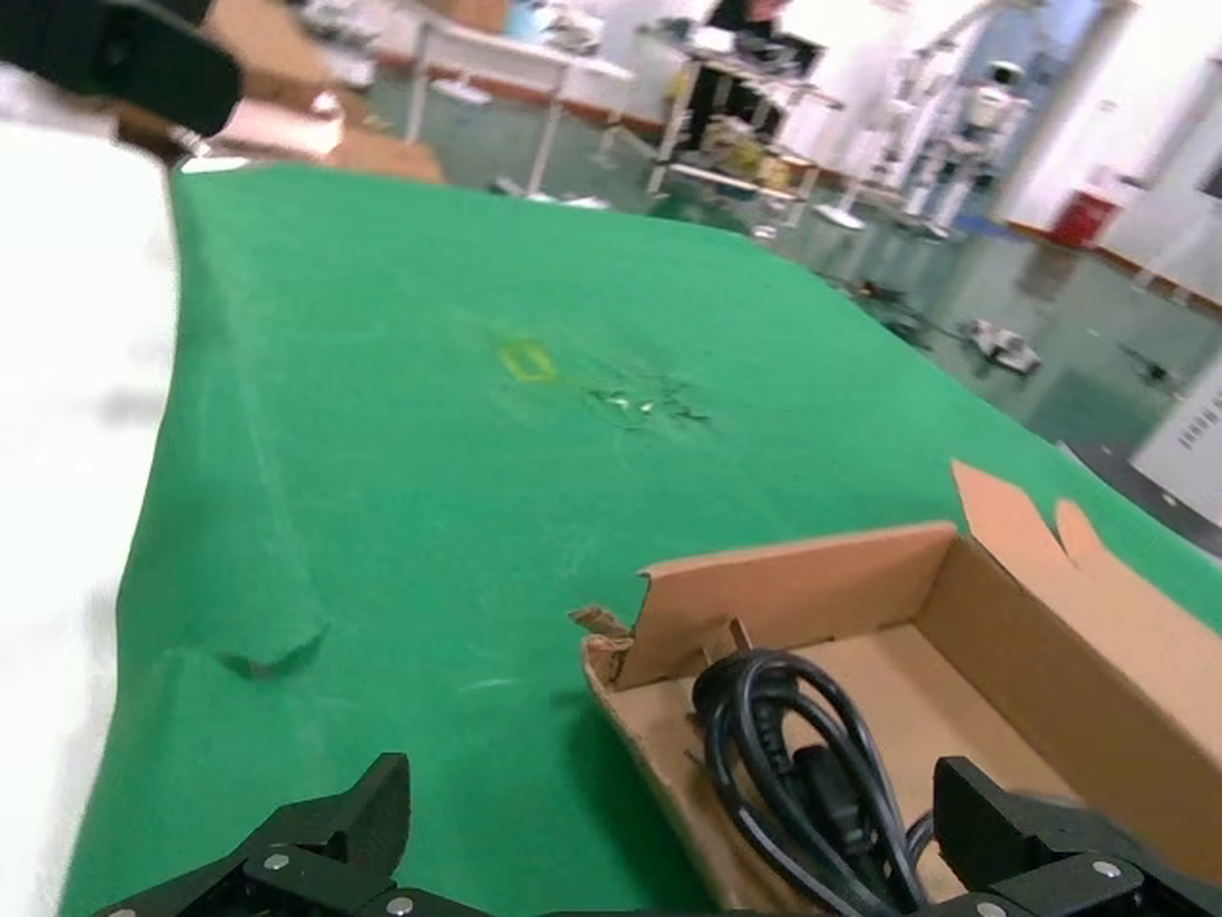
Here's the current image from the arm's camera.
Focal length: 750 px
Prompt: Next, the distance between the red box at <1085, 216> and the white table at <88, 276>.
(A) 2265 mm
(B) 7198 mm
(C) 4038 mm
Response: (B)

